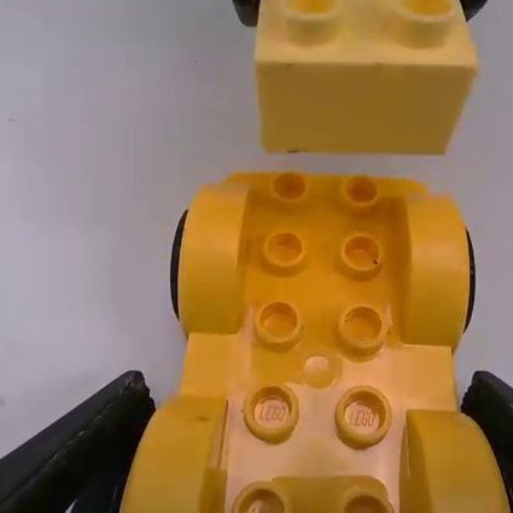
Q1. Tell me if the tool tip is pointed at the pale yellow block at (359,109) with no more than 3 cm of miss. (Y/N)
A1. N

